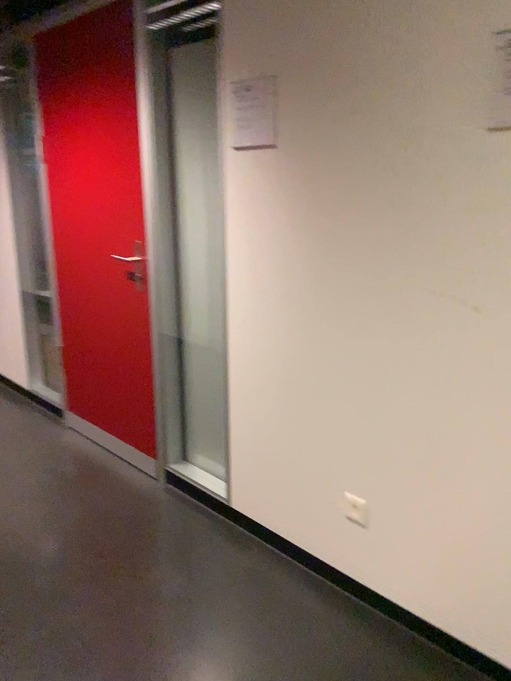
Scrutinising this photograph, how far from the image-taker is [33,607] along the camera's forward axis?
6.60ft

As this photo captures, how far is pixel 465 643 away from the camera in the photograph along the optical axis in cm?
173

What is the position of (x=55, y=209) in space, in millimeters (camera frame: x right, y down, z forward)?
(-1053, -693, 3138)

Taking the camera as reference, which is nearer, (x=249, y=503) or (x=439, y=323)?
(x=439, y=323)

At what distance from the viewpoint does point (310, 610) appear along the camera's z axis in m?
1.99

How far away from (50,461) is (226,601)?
142 cm

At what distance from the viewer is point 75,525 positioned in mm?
2477

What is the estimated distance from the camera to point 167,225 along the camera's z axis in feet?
8.34

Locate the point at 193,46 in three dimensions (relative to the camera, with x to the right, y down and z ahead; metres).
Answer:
(-0.24, -1.14, 2.29)

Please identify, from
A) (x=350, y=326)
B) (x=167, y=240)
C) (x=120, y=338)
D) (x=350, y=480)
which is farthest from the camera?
(x=120, y=338)

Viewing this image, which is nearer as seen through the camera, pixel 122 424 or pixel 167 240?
pixel 167 240

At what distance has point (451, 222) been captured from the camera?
4.99ft

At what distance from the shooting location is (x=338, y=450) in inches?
77.3

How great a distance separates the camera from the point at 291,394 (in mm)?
2079

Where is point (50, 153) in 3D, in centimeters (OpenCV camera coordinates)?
(-107, -98, 309)

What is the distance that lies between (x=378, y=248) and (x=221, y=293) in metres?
0.90

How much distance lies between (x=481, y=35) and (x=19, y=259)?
312 centimetres

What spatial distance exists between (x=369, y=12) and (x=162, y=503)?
2.08 metres

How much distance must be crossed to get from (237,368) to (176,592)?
81cm

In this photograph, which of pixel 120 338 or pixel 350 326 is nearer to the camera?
pixel 350 326

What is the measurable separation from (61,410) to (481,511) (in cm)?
272

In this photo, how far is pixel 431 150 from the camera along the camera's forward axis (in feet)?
5.00

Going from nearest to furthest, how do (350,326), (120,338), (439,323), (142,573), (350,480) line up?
(439,323) → (350,326) → (350,480) → (142,573) → (120,338)
